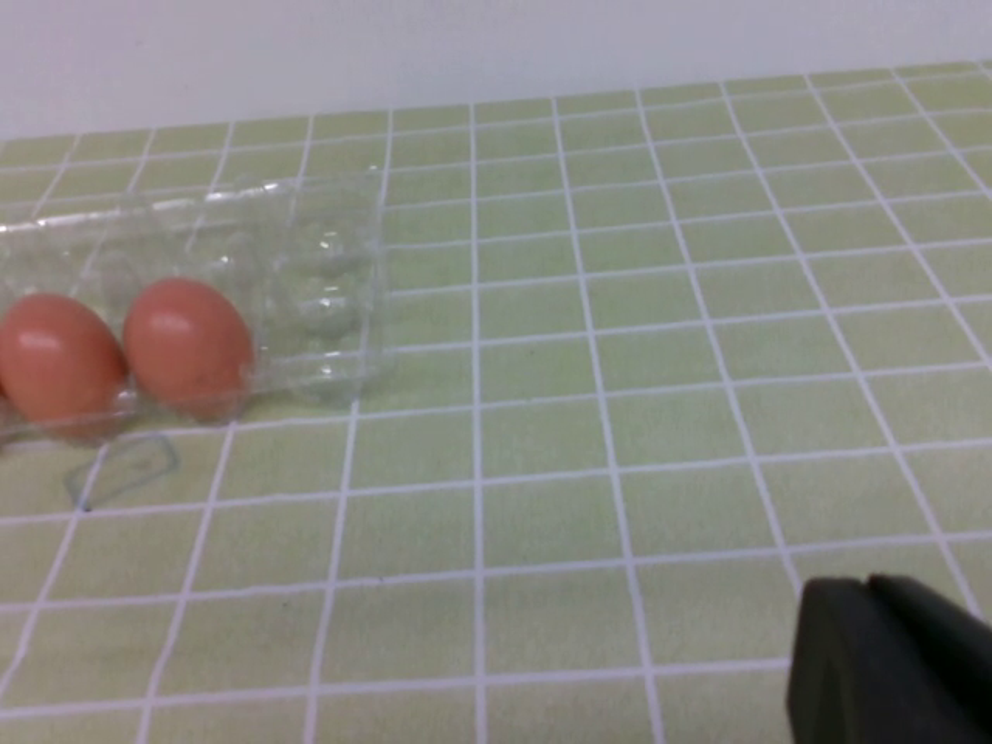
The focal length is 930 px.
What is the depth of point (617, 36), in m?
0.511
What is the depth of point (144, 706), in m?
0.271
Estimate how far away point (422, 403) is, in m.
0.356
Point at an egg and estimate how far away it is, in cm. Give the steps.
Pixel: (188, 340)
Edge pixels: (128, 316), (250, 377)
Span in pixels = √((250 − 128)² + (377 − 316)²) = 136 px
Real span ≈ 4.8 cm
Depth = focal length × real span / span in pixels = 930 × 4.8 / 136 = 32.8 cm
